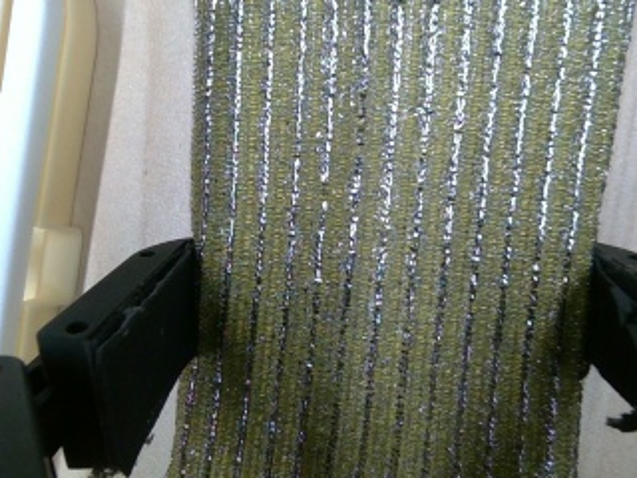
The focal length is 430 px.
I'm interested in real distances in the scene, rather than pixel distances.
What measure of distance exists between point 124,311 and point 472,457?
0.227ft

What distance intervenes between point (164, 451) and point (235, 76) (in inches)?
3.32

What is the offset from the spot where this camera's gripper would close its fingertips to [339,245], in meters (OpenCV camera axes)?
(-0.013, -0.006, -0.031)

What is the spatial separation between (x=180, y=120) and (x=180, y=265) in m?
0.043

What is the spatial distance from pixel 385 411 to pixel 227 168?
0.056 metres

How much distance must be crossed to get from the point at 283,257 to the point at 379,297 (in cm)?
2.0

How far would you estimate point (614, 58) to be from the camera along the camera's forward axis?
0.074 meters

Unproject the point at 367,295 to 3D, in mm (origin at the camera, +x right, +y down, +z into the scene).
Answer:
(9, 11, 82)

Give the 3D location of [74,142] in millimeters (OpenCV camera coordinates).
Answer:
(-58, -23, 106)

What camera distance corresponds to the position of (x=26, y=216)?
9.8 cm

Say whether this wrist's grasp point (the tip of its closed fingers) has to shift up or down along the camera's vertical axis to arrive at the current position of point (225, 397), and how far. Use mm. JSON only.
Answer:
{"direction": "down", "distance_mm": 24}

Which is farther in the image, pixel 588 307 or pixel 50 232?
pixel 50 232

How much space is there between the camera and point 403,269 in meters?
0.080

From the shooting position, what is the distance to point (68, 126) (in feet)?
0.341

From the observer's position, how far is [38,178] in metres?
0.099

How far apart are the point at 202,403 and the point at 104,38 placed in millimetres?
89

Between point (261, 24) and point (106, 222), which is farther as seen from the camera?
point (106, 222)

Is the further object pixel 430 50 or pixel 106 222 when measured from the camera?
pixel 106 222

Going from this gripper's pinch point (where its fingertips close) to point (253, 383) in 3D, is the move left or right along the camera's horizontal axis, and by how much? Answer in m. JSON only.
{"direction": "left", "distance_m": 0.030}

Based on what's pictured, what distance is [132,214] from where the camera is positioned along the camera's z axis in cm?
11.0

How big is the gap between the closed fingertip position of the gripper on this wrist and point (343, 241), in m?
0.034

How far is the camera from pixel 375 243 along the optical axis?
0.081 metres

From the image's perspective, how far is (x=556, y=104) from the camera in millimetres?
75

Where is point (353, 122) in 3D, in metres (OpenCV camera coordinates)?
(0.007, -0.022, 0.080)

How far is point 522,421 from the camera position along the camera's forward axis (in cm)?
8.0
